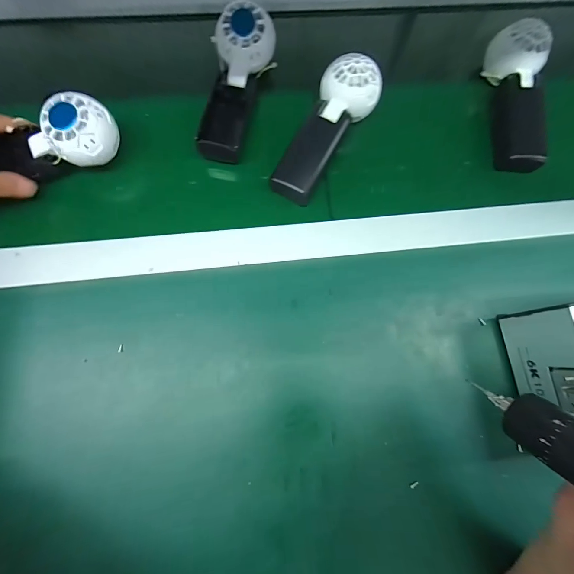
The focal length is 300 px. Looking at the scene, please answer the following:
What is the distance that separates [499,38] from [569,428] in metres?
0.43

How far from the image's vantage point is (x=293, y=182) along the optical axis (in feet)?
1.04

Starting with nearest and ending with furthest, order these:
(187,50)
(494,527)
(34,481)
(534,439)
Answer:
(534,439) → (494,527) → (34,481) → (187,50)

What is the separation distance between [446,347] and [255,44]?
37.6 cm

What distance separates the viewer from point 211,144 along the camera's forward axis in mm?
321

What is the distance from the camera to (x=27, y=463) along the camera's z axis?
29.1 cm

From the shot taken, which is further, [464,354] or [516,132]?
[516,132]

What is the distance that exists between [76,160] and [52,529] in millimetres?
351

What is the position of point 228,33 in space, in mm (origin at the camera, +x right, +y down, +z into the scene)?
(-62, -270, 325)

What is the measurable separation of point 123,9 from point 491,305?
0.59 m

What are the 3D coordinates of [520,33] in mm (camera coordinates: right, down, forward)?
(258, -281, 338)

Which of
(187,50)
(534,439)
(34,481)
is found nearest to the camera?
(534,439)

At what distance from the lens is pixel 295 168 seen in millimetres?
321

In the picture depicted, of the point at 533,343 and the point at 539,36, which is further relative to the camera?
the point at 539,36

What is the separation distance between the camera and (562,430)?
0.17 meters

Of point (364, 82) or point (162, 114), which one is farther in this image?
point (162, 114)

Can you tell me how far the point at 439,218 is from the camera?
0.41m

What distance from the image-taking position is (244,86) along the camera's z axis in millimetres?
346

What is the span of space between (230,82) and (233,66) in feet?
0.05

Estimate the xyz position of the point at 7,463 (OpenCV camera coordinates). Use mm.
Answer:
(-260, 164, 283)

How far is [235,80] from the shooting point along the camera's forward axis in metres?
0.34

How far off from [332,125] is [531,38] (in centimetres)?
23.9

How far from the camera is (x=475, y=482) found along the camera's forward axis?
0.27m
